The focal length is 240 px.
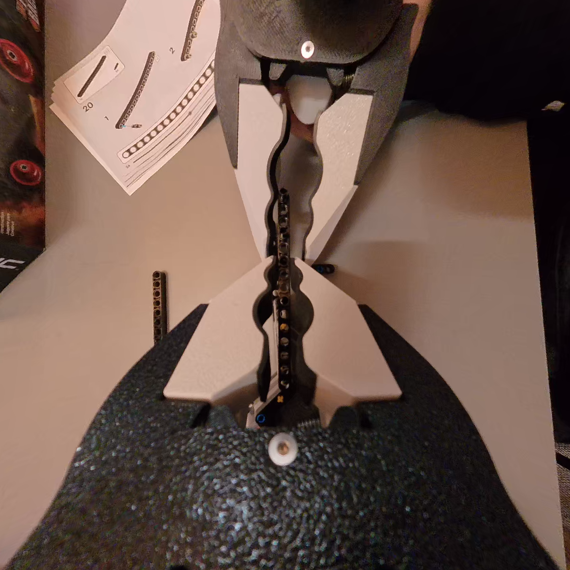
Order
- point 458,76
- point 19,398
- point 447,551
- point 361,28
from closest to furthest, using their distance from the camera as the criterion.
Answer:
point 447,551
point 361,28
point 458,76
point 19,398

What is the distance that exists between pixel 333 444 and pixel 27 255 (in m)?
0.29

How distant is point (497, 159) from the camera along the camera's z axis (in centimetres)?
20.3

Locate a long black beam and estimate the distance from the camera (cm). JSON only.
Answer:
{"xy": [284, 324], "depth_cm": 14.2}

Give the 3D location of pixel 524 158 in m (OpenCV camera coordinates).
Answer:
(0.201, -0.106, 0.201)

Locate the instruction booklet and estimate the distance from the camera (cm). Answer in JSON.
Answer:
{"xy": [139, 108], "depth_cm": 22.5}

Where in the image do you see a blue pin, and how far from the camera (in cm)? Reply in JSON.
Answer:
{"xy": [261, 418], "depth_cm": 18.1}

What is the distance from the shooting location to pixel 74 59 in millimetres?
234

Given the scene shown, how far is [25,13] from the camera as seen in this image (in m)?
0.22

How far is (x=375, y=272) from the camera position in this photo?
201 mm

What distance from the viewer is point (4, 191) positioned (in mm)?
191

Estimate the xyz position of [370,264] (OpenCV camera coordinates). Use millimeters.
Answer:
(73, -17, 202)

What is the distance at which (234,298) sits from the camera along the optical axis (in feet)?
0.33

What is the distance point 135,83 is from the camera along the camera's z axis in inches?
8.92

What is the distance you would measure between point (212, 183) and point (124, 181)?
0.08 meters

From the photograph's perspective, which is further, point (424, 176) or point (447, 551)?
point (424, 176)

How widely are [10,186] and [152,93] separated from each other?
0.473 feet

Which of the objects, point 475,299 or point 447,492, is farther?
point 475,299

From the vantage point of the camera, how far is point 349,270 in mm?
203

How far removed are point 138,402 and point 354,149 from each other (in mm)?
142
